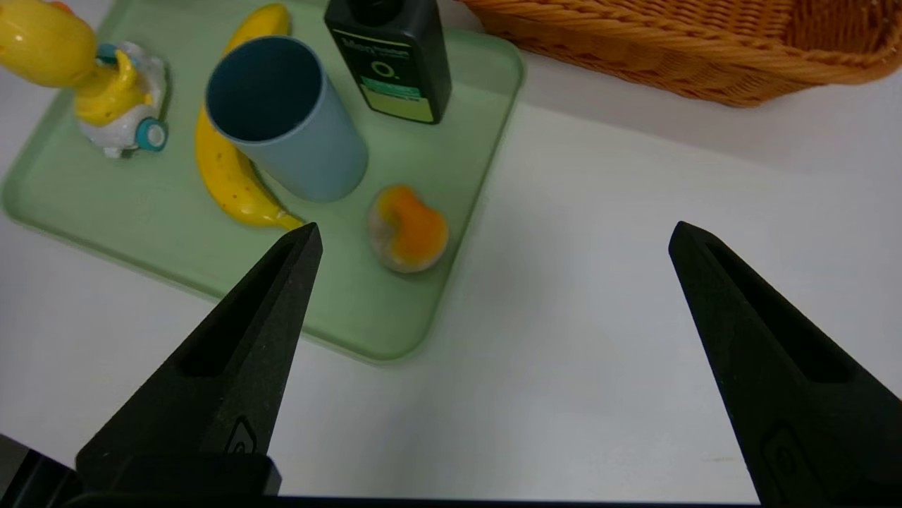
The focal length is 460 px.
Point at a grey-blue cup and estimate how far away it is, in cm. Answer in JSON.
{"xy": [277, 113], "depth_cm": 31.9}
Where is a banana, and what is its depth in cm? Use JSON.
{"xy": [236, 189], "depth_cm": 32.7}
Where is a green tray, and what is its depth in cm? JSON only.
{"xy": [130, 207], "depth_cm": 36.6}
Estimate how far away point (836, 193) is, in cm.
32.1
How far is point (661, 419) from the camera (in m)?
0.29
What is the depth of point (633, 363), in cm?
30.4
